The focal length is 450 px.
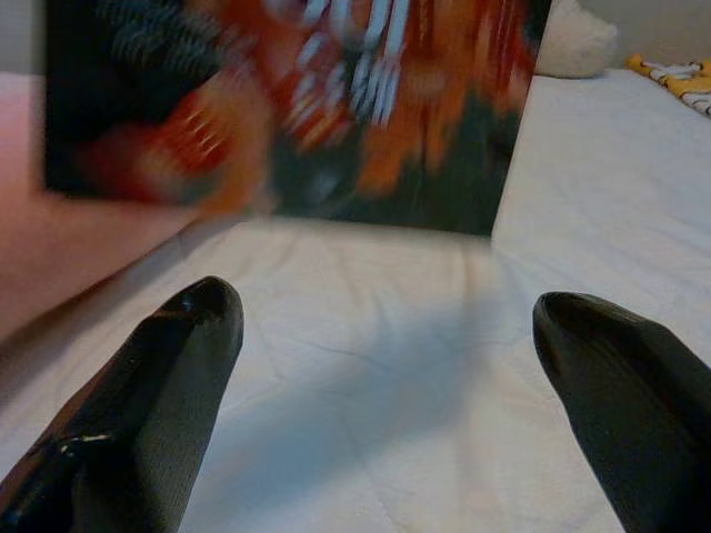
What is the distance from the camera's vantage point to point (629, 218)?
42.1cm

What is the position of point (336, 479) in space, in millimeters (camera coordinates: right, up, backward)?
(-9, -103, -214)

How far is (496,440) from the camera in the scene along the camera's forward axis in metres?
0.23

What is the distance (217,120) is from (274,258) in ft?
0.74

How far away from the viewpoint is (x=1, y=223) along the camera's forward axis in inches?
9.30

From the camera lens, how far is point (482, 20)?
0.15m

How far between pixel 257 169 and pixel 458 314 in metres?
0.20

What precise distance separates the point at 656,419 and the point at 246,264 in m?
0.31

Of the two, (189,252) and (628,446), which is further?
(189,252)

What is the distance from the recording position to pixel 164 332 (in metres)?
0.07

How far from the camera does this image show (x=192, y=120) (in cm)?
13.6

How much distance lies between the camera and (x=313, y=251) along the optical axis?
0.37 m

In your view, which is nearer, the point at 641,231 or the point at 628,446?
the point at 628,446

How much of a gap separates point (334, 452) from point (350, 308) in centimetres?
10.8

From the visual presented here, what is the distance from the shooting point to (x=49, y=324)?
0.28 metres

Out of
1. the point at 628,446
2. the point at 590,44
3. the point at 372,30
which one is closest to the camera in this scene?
the point at 628,446

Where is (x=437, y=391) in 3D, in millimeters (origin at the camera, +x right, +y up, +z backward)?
(46, -73, -254)

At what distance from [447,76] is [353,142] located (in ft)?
0.13

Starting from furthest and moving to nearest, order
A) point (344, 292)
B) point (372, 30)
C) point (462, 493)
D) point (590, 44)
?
point (590, 44)
point (344, 292)
point (462, 493)
point (372, 30)

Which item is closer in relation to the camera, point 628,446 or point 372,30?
point 628,446

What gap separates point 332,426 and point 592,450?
0.17 meters

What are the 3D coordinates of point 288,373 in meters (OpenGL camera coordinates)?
(-0.039, -0.065, -0.262)

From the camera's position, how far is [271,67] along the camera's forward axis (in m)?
0.14
